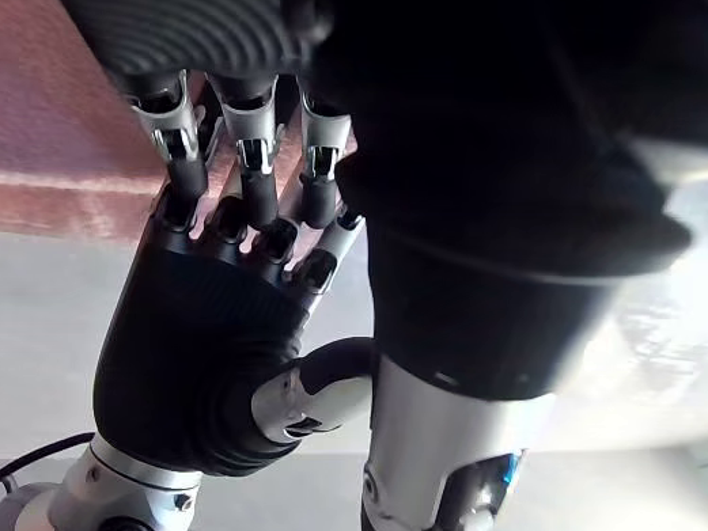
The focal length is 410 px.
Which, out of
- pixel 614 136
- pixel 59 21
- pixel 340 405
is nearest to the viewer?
pixel 614 136

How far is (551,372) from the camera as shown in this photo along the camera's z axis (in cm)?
6.4

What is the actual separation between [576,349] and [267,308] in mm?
115

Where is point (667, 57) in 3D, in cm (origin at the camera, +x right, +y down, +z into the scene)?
(3.7, -2.4, 4.9)

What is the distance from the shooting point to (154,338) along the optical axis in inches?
5.55

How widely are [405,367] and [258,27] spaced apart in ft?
0.225

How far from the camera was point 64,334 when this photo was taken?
1.190 feet

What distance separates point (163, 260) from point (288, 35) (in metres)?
0.098

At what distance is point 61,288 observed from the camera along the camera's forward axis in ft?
1.014

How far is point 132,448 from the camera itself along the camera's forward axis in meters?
0.145

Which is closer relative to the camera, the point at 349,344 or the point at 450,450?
the point at 450,450

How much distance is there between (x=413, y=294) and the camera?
66mm

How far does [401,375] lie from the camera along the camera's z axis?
0.075 metres

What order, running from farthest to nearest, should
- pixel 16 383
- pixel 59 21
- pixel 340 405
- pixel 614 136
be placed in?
pixel 16 383, pixel 59 21, pixel 340 405, pixel 614 136

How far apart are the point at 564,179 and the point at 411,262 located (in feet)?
0.078

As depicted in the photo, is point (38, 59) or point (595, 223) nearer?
point (595, 223)

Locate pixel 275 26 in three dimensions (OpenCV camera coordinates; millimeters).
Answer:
(-15, -45, 77)

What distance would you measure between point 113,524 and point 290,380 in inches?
3.78

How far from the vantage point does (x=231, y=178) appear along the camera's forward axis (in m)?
0.168

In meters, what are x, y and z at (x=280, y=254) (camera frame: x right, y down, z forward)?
(-0.031, -0.005, 0.169)

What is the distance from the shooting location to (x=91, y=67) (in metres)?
0.169

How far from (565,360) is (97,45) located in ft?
0.349

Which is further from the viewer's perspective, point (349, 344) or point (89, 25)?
point (349, 344)
